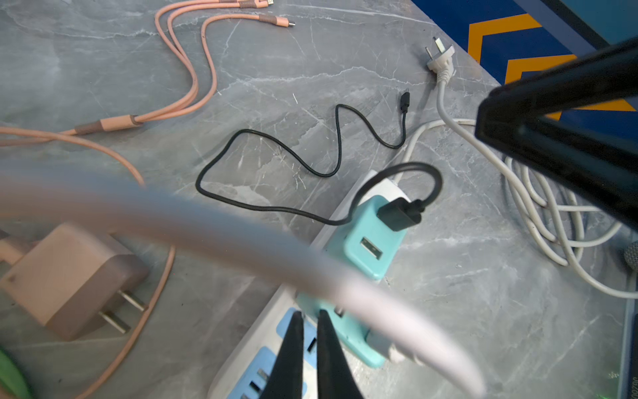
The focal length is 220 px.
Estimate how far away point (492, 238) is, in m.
0.233
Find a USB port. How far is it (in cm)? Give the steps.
Position in the image: (366, 244)
Edges: (361, 239), (380, 256)
Size in the image = sqrt((380 - 361)^2 + (256 - 239)^2) = 25 px
True size ≈ 1.2 cm
Depth = focal length * true size / size in the image = 220 * 1.2 / 25 = 10.6 cm
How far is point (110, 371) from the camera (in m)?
0.128
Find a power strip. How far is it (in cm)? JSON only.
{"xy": [240, 380], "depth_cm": 12.1}
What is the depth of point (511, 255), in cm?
23.3
